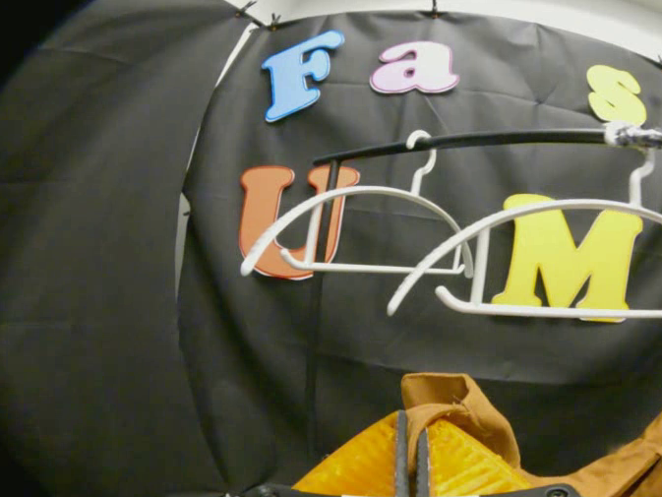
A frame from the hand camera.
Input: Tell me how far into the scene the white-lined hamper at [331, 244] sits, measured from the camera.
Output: Not in view.
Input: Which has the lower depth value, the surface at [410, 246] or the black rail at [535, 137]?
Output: The black rail at [535, 137].
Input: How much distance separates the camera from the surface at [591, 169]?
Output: 0.492 meters.
